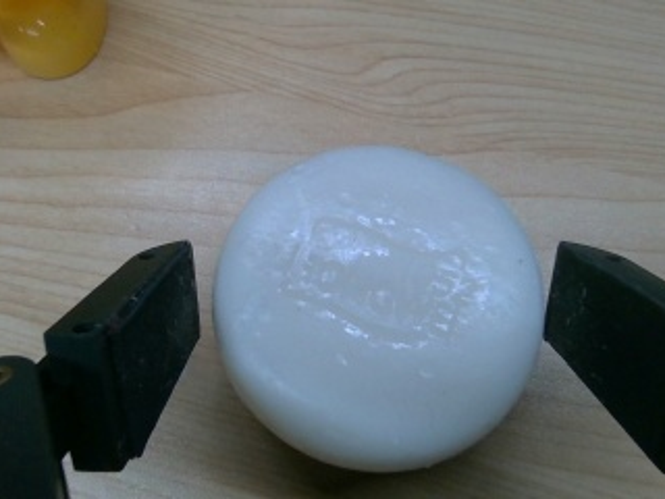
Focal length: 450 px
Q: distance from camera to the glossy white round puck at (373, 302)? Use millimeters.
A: 81mm
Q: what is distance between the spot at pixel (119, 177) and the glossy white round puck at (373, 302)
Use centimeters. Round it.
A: 9cm
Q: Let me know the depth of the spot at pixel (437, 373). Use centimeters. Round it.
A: 8cm
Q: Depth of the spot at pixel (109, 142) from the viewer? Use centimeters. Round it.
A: 14cm
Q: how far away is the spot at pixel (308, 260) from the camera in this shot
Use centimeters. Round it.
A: 8cm
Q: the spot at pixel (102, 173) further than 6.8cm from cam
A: yes
